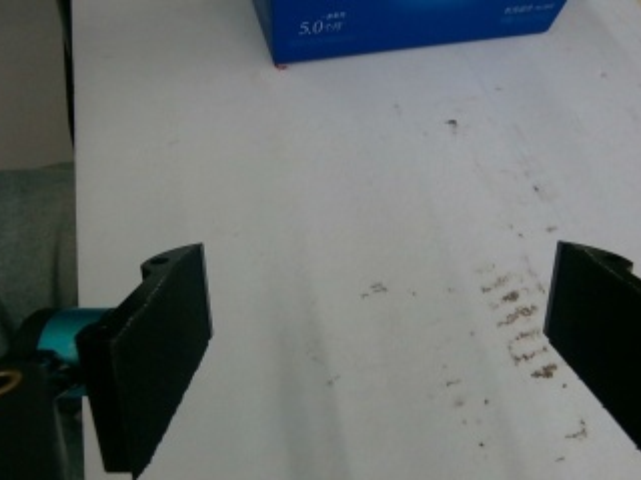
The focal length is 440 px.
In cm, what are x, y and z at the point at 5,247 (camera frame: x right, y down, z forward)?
(-25.1, 0.6, 35.1)

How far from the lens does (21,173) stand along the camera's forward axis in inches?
15.64

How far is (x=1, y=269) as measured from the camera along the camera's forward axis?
348 millimetres

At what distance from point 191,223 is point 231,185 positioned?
36mm

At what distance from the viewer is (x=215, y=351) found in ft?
0.759

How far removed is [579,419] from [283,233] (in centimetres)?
19.4

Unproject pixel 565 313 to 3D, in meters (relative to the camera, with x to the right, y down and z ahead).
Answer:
(0.054, 0.016, 0.094)

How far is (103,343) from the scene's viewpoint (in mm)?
63

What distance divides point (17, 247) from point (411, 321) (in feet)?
1.038

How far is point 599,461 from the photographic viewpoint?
0.719ft

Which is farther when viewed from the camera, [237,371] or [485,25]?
[485,25]

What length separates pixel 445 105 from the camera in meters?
0.324

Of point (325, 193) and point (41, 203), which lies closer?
point (325, 193)

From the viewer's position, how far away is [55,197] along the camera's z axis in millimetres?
376

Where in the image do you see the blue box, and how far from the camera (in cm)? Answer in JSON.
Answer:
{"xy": [409, 25], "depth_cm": 32.7}

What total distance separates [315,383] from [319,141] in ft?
0.525

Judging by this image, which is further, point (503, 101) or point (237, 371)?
point (503, 101)

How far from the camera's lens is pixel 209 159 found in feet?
0.938
